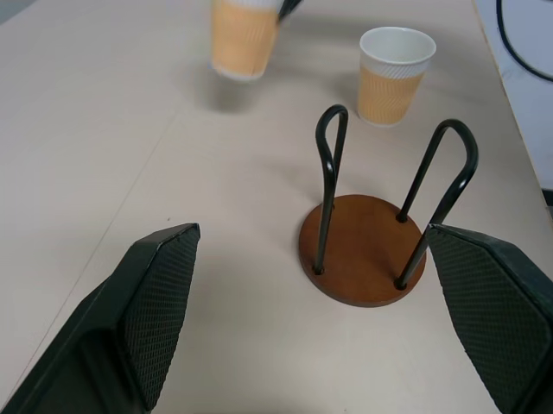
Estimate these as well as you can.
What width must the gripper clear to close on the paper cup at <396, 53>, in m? 0.059
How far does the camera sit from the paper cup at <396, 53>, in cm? 36.0
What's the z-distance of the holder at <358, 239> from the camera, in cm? 28.4
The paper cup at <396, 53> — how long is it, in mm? 98
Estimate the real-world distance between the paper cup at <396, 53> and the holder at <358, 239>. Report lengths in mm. 214
